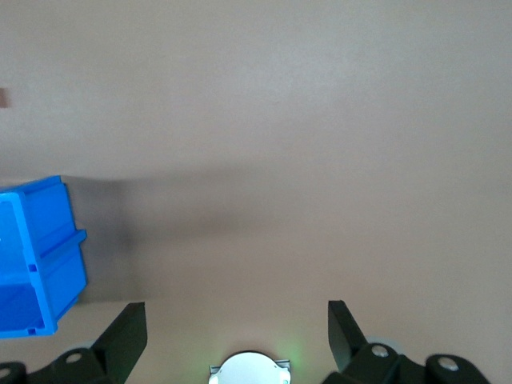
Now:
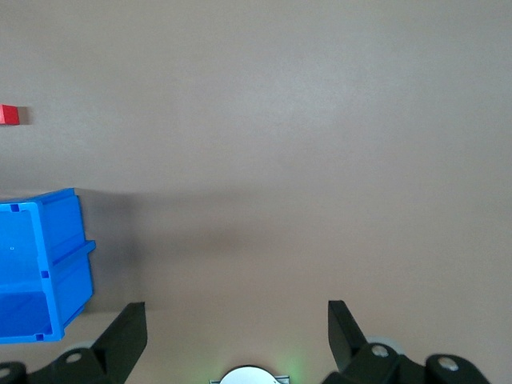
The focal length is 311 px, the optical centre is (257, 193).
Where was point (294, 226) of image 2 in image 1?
[294, 210]
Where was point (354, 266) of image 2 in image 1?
[355, 250]
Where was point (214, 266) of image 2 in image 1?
[210, 253]
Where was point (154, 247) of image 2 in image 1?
[147, 235]
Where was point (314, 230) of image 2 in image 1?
[313, 214]
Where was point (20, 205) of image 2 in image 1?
[1, 195]
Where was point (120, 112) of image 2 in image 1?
[105, 92]
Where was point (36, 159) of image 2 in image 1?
[17, 145]
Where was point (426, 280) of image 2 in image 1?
[428, 262]
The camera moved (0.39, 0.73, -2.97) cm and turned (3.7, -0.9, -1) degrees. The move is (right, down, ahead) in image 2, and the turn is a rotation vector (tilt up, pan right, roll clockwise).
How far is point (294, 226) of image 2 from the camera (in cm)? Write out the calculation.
Match in image 1: (294, 210)
Lens distortion: small
Corrected for the turn = (294, 210) rotated by (-3.7, 0.9, 1) degrees = (299, 231)
Disparity in x = 299 - 294 = 5 px, too small to triangulate
Depth by eye: about 65.1 cm
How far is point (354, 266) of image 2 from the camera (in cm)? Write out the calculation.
Match in image 1: (355, 250)
Lens distortion: small
Corrected for the turn = (355, 250) rotated by (-3.7, 0.9, 1) degrees = (361, 273)
Disparity in x = 361 - 354 = 7 px, too small to triangulate
Depth by eye: about 66.7 cm
